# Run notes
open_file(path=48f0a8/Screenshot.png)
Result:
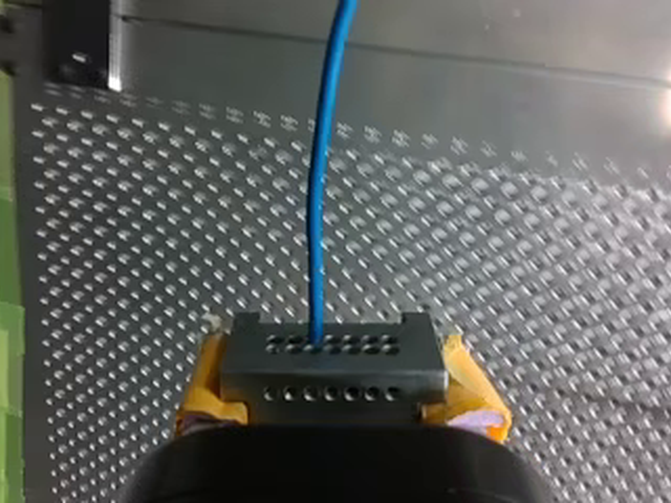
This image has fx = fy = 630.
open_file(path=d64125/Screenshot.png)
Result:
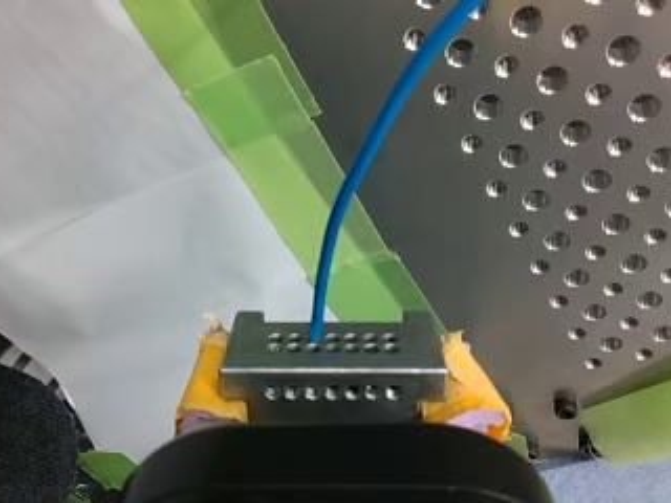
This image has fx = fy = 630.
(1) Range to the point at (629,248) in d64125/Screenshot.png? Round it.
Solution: 0.23 m
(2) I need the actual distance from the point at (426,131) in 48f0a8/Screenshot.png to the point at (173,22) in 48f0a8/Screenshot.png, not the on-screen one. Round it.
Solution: 0.19 m
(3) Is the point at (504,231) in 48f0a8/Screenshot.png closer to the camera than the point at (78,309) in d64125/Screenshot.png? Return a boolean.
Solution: False
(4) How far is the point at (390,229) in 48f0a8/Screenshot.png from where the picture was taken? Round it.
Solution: 0.46 m
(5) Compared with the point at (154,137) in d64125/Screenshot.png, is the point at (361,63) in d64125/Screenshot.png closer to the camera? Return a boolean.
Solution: True
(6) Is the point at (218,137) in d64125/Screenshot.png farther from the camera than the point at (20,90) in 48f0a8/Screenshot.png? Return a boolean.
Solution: False
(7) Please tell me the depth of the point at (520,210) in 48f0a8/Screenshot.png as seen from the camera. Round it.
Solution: 0.44 m
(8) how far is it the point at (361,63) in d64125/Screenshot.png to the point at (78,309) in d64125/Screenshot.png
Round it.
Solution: 0.23 m
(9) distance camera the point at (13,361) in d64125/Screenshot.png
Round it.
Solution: 0.45 m
